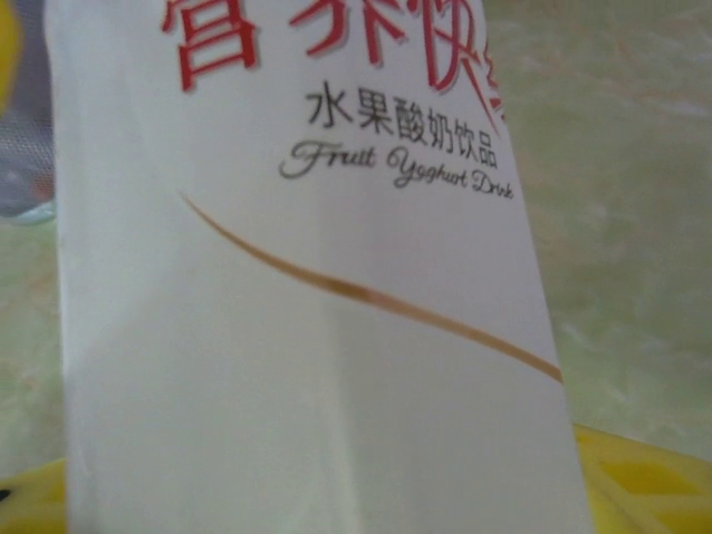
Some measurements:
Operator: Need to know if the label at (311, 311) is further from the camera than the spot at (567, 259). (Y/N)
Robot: N
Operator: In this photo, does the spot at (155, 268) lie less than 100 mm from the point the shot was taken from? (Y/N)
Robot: Y
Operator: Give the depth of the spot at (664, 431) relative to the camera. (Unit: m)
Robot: 0.182 m
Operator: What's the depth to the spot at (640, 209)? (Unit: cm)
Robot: 21.3 cm
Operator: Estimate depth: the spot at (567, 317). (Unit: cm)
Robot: 20.9 cm
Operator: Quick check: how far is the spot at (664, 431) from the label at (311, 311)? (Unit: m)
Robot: 0.200 m
